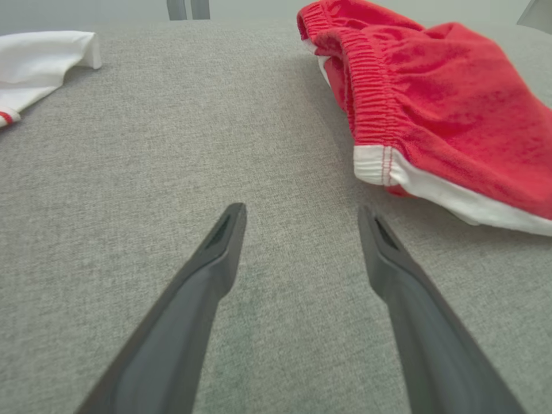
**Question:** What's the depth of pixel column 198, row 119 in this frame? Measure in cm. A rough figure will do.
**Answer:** 19 cm

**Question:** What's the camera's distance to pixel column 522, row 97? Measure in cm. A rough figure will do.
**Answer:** 11 cm

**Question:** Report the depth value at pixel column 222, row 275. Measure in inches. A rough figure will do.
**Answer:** 3 in

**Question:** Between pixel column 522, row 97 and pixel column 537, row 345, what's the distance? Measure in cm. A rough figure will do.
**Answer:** 12 cm

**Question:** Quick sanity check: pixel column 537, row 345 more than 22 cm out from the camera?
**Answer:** no

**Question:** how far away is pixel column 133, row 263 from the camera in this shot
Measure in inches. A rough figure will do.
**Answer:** 5 in

